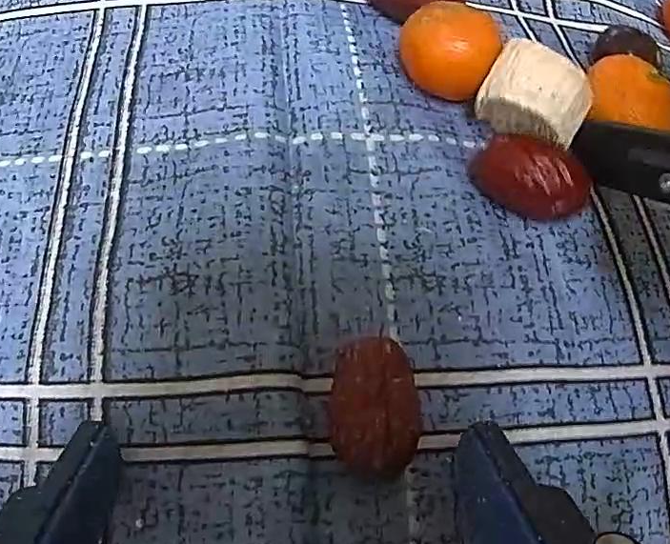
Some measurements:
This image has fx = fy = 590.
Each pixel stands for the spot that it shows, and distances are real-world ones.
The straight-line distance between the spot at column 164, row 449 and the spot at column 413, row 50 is 12.7 cm.
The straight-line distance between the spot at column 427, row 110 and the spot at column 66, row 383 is 12.6 cm.
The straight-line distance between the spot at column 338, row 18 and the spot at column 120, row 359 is 13.3 cm.
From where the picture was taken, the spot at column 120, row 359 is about 12.7 cm away.
